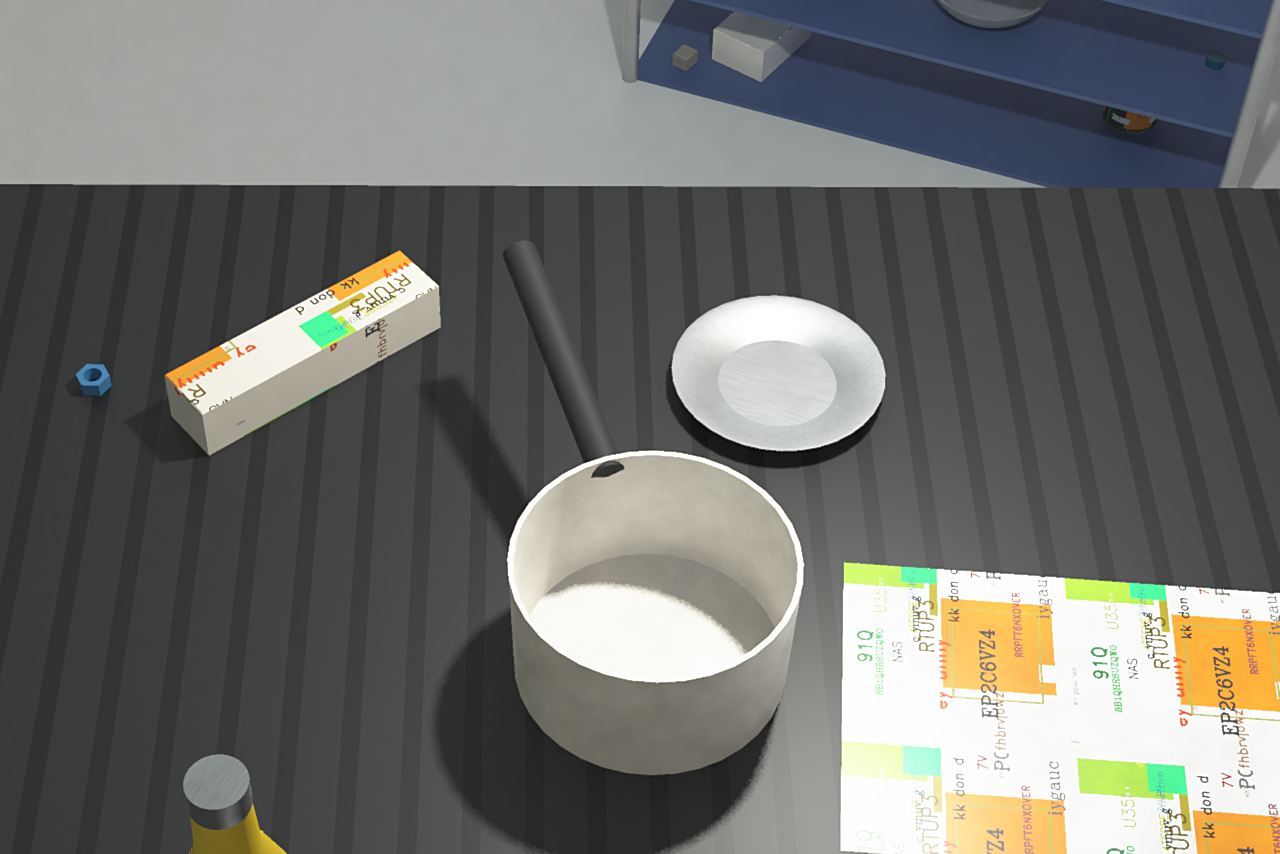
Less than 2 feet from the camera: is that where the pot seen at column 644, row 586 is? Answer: no
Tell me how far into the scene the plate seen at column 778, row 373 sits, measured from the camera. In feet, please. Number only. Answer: 5.1
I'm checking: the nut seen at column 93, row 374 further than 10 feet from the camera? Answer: no
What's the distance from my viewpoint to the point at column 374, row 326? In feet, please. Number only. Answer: 5.0
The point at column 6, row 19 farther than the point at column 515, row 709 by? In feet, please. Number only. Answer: 5.1
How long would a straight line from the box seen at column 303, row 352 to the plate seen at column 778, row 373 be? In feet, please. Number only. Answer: 1.0
